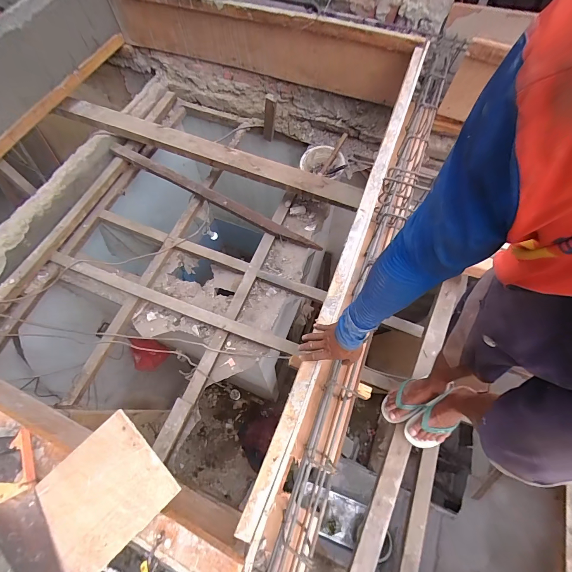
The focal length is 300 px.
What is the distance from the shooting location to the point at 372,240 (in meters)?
1.146

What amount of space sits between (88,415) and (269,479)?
1043mm

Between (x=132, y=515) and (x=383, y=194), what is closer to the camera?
(x=132, y=515)

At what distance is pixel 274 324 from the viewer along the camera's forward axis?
1.456m

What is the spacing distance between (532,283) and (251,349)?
3.897 feet

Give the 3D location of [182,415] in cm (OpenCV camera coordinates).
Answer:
(-44.2, 54.8, 123.0)

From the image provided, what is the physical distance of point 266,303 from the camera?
150.3cm

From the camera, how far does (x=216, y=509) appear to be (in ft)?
2.654

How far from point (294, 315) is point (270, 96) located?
69.97 inches

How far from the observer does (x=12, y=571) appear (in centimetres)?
54.2

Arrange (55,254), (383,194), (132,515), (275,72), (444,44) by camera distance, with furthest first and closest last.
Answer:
1. (275,72)
2. (55,254)
3. (444,44)
4. (383,194)
5. (132,515)

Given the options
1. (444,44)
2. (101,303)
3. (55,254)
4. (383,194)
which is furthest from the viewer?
(101,303)

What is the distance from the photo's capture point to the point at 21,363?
165.1 cm

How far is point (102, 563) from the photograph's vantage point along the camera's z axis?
0.546 meters

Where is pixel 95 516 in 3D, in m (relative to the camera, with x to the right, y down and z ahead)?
(-0.375, 0.453, 0.561)

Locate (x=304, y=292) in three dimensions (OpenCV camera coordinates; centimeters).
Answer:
(8.7, 3.4, 149.6)

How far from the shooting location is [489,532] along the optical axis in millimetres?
1406

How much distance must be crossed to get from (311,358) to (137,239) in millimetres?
1389

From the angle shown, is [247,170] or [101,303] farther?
[101,303]

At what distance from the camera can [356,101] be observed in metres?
1.664

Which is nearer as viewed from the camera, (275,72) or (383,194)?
(383,194)

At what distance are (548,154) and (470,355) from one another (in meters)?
0.577

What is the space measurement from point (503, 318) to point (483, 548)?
154.0cm
